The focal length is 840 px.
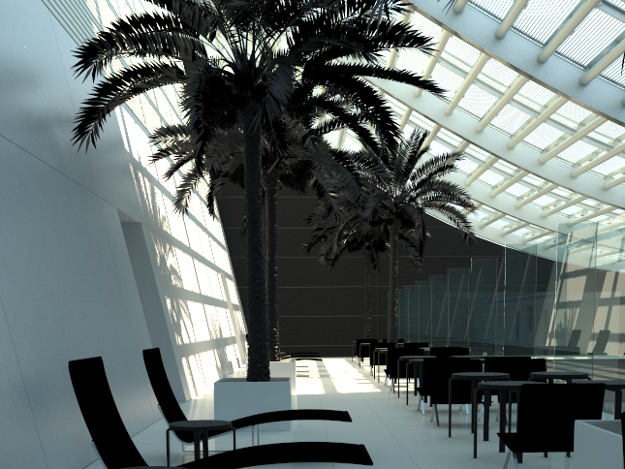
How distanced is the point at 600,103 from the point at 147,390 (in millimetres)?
11094

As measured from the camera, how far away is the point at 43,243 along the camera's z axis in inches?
351

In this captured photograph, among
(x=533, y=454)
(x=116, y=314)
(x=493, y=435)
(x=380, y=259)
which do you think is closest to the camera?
(x=533, y=454)

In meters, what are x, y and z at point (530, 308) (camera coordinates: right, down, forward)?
(3.55, 1.19, 13.81)

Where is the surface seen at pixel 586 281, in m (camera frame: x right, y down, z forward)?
(3.54, 0.60, 11.02)

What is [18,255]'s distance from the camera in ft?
26.3

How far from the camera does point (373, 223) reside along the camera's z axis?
82.4 ft

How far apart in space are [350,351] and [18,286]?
94.7 feet

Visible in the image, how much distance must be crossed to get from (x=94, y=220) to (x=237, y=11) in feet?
10.8

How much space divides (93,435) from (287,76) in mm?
5787

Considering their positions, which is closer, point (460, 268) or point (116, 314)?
point (116, 314)

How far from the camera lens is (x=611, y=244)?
1051cm

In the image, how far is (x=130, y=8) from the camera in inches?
896

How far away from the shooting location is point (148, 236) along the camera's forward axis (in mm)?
15954

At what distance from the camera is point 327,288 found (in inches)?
1425

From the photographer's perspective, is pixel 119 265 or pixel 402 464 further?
pixel 119 265

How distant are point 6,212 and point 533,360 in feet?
24.0

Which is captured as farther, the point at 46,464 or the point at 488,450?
the point at 488,450

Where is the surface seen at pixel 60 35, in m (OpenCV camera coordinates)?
(-3.54, -2.71, 12.91)

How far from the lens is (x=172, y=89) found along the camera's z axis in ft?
95.9

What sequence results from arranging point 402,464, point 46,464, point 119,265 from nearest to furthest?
1. point 46,464
2. point 402,464
3. point 119,265

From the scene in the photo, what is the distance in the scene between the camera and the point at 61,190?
10351 millimetres

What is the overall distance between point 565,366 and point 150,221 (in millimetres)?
8843
